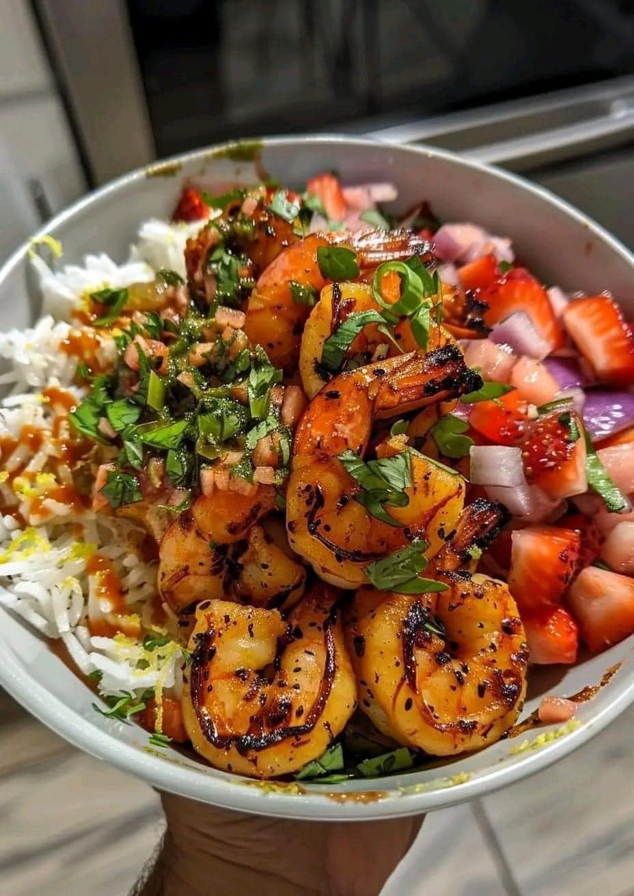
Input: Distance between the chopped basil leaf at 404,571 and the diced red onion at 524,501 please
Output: 6.1 centimeters
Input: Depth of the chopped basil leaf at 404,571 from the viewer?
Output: 28.8 centimeters
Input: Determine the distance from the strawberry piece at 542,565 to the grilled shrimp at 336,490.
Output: 7.3 centimeters
